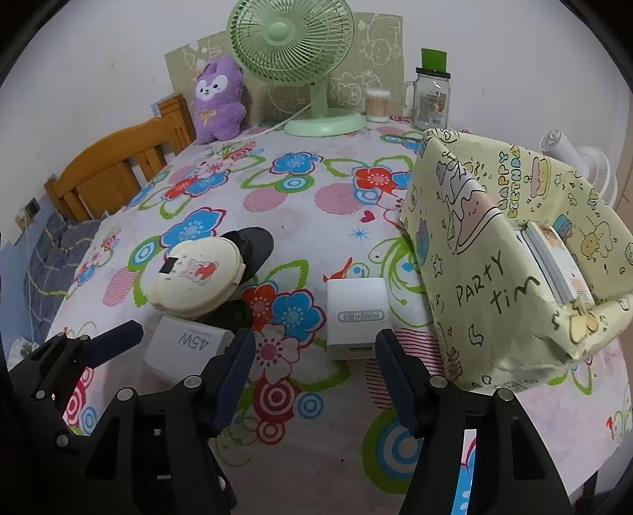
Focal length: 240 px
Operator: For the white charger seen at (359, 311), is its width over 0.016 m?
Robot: yes
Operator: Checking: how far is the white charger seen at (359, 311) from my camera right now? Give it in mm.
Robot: Roughly 139 mm.
